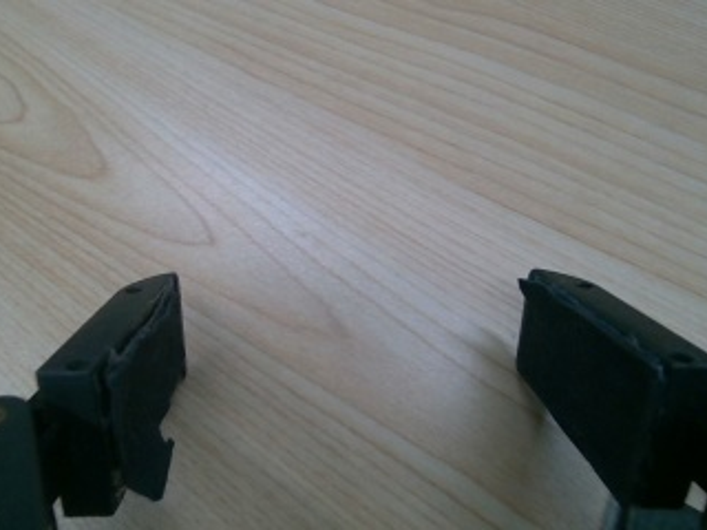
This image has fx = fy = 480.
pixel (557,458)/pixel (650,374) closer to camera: pixel (650,374)
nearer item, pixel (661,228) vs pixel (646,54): pixel (661,228)
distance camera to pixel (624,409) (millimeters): 68
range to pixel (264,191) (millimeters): 129
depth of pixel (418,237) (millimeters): 125
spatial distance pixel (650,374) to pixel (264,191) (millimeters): 96
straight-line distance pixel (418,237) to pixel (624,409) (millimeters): 66
